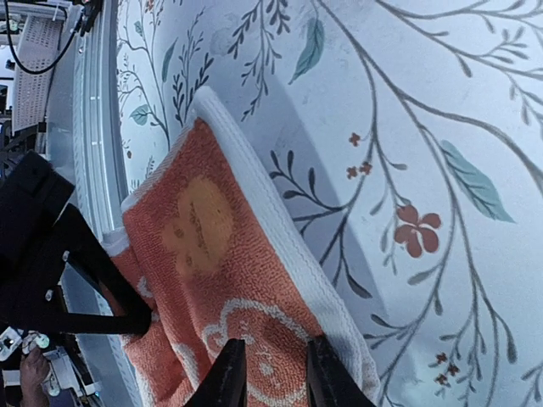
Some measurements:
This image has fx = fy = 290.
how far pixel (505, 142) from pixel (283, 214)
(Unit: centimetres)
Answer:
approx 7.2 cm
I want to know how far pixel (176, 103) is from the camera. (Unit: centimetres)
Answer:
It's about 15.0 cm away.
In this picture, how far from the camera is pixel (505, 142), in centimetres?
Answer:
It's about 5.8 cm away.
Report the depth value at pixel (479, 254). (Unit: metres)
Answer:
The depth is 0.065 m.
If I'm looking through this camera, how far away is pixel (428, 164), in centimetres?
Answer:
Roughly 7.3 cm from the viewpoint.
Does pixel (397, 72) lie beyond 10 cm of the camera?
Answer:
no
